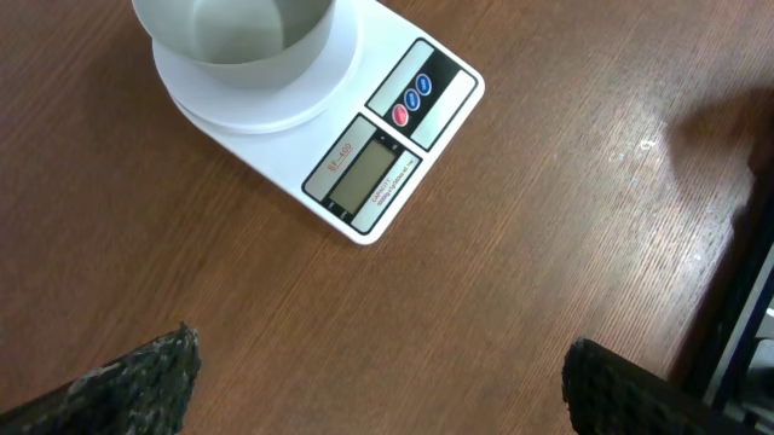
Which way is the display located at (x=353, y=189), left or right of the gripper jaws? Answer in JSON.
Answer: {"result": "left"}
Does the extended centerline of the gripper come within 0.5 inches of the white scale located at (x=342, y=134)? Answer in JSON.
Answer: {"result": false}
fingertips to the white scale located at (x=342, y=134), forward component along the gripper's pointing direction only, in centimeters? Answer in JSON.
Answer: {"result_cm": 20.0}
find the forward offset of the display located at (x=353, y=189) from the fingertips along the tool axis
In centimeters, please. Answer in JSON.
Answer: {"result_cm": 17.9}
